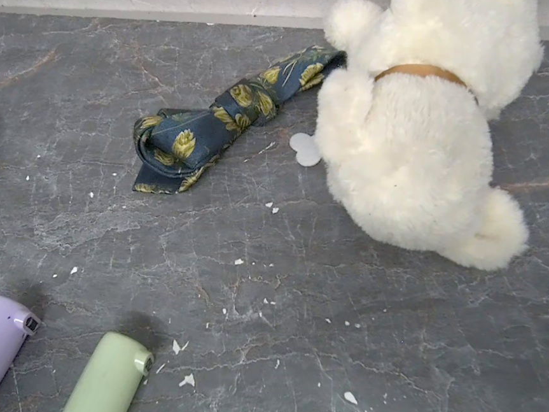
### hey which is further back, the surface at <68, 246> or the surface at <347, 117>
the surface at <68, 246>

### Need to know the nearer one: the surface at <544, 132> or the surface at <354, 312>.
the surface at <354, 312>

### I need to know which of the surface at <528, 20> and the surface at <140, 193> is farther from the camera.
the surface at <140, 193>

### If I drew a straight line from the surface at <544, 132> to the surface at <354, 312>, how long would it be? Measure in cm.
21.9 centimeters

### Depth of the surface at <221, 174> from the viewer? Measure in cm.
37.5 centimeters

